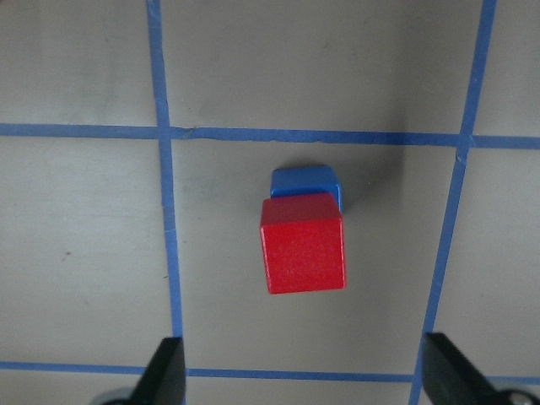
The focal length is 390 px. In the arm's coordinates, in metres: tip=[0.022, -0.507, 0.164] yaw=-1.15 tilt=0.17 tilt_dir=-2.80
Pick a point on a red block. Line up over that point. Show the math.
Red block: at (300, 225)
Where the gripper would land: (293, 263)
Error right in the picture ~ 0.004 m
Error up in the picture ~ 0.023 m
Picture right, in the arm's axes = (cos(yaw), sin(yaw)) = (cos(-1.15), sin(-1.15)) = (0.408, -0.913)
Picture up, in the arm's axes = (-sin(yaw), cos(yaw)) = (0.913, 0.408)
Move = error right * picture right + error up * picture up = 0.004 * (0.408, -0.913) + 0.023 * (0.913, 0.408) = (0.023, 0.006) m
Target = tip + move = (0.022, -0.507) + (0.023, 0.006) = (0.045, -0.501) m
Distance to move = sqrt(0.023**2 + 0.006**2) = 0.024 m
Lined up to begin with (within 0.02 m)? 0.024 >= 0.02, so no
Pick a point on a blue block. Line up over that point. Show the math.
Blue block: at (319, 179)
Where the gripper would land: (293, 263)
Error right in the picture ~ 0.021 m
Error up in the picture ~ 0.039 m
Picture right, in the arm's axes = (cos(yaw), sin(yaw)) = (cos(-1.15), sin(-1.15)) = (0.408, -0.913)
Picture up, in the arm's axes = (-sin(yaw), cos(yaw)) = (0.913, 0.408)
Move = error right * picture right + error up * picture up = 0.021 * (0.408, -0.913) + 0.039 * (0.913, 0.408) = (0.044, -0.003) m
Target = tip + move = (0.022, -0.507) + (0.044, -0.003) = (0.066, -0.510) m
Distance to move = sqrt(0.044**2 + (-0.003)**2) = 0.044 m
Lined up to begin with (within 0.02 m)? 0.044 >= 0.02, so no
